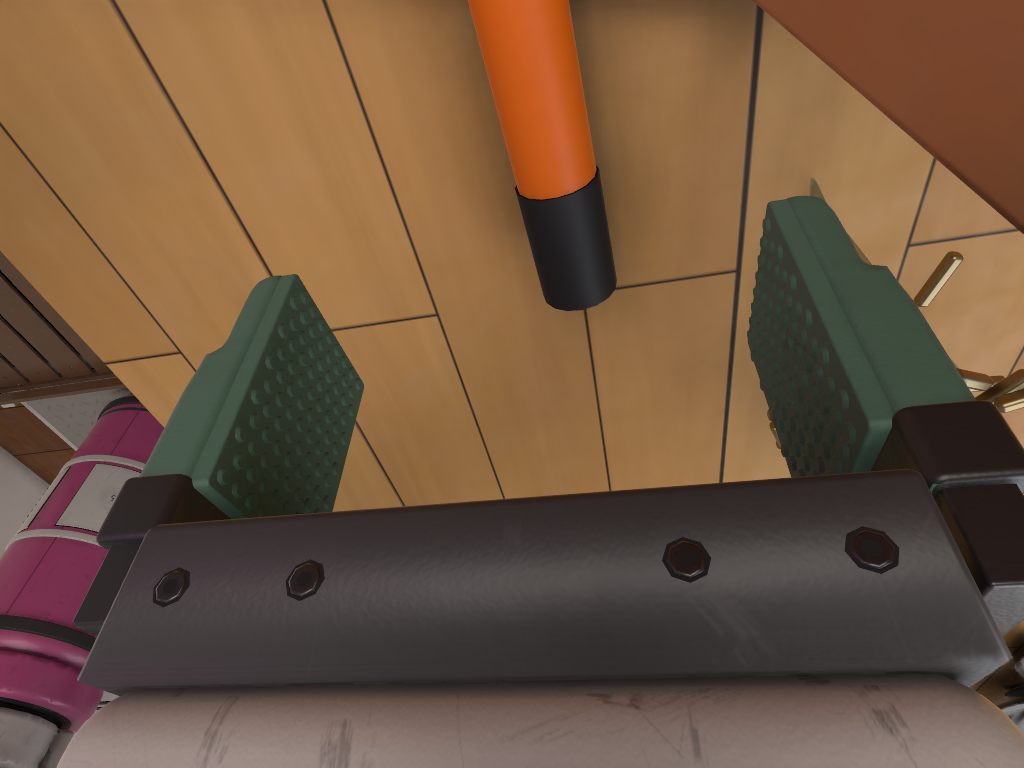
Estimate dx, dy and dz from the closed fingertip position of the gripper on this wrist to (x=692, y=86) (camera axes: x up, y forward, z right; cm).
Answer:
(11.9, 13.7, 7.8)

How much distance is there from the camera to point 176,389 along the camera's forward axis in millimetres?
417

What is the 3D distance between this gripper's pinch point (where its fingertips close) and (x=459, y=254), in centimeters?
21.3

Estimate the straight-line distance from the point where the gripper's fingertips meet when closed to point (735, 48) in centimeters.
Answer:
20.4

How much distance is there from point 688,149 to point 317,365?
234 mm

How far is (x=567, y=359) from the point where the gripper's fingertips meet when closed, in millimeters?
259

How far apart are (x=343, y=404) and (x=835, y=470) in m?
0.103

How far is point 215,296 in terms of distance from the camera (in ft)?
1.174

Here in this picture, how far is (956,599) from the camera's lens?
0.053 meters

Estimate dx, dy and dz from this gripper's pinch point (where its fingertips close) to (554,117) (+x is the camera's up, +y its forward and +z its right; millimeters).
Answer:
(87, 96, 12)

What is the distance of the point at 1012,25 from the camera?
86 millimetres

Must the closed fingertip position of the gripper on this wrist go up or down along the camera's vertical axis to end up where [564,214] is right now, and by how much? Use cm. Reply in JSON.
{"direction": "up", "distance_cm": 5.7}

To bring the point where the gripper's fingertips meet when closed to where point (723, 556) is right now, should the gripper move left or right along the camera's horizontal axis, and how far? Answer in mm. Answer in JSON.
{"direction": "right", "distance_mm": 17}

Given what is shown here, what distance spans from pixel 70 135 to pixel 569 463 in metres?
0.369

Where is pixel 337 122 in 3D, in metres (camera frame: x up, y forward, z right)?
(0.127, 0.283, -0.085)

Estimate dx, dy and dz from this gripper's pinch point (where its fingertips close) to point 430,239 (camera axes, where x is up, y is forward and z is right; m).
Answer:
(0.064, 0.196, -0.050)

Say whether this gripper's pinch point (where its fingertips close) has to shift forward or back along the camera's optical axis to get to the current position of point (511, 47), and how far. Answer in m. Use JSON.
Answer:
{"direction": "forward", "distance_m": 0.080}

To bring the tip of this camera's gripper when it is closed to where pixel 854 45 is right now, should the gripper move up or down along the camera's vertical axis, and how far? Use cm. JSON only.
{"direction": "up", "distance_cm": 5.6}

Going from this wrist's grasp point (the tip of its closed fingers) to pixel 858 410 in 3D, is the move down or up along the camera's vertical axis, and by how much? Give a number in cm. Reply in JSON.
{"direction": "down", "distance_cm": 2.0}

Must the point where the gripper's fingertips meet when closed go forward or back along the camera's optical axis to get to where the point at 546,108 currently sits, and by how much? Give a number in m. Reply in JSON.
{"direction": "forward", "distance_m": 0.094}
